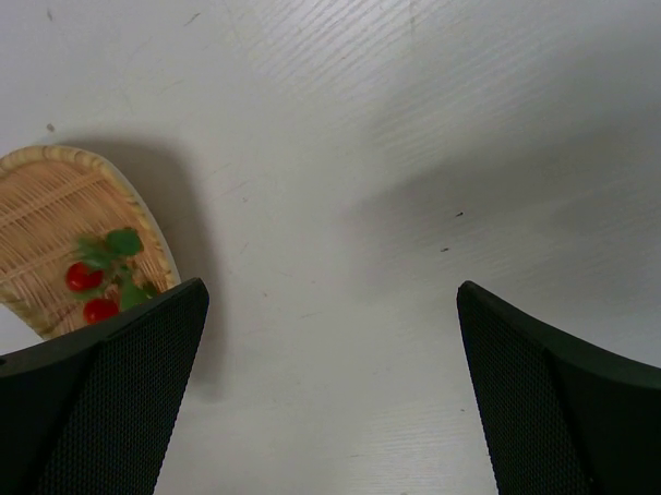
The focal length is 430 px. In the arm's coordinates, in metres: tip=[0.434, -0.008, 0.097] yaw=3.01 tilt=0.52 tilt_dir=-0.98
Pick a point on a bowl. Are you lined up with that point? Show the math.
Bowl: at (44, 201)
Going straight down, the gripper lands at: (395, 197)
Error right in the picture ≈ -0.247 m
Error up in the picture ≈ -0.036 m
Picture right, in the arm's axes = (cos(yaw), sin(yaw)) = (cos(3.01), sin(3.01)) = (-0.991, 0.131)
Picture up, in the arm's axes = (-sin(yaw), cos(yaw)) = (-0.131, -0.991)
Move = error right × picture right + error up × picture up = -0.247 × (-0.991, 0.131) + (-0.036) × (-0.131, -0.991) = (0.249, 0.003) m
New position = tip + move = (0.434, -0.008) + (0.249, 0.003) = (0.683, -0.005) m
Length of the move = √(0.249² + 0.003²) = 0.249 m
Lined up (within 0.02 m)? 0.249 ≥ 0.02, so no
